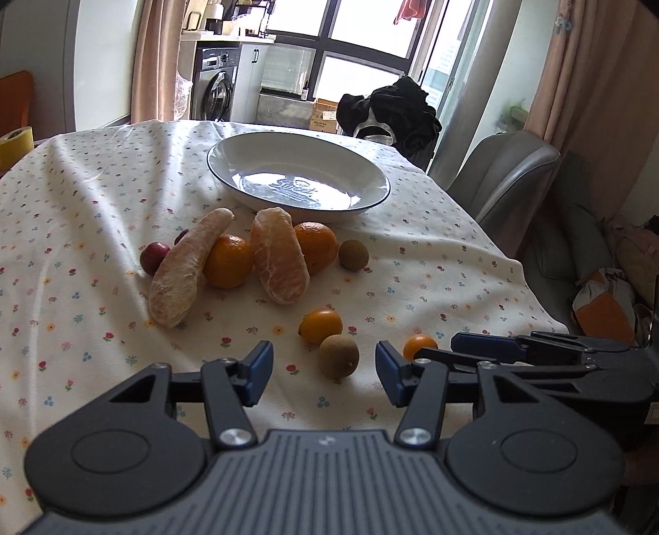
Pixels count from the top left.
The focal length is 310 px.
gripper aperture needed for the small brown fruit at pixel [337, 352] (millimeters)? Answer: 25 mm
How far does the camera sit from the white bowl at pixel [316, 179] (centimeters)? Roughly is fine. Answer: 37 cm
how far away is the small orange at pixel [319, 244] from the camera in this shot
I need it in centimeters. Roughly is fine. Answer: 23 cm
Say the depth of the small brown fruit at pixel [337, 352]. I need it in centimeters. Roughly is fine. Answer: 18 cm
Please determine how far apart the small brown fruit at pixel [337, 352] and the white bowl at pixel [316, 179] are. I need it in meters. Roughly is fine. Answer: 0.26 m
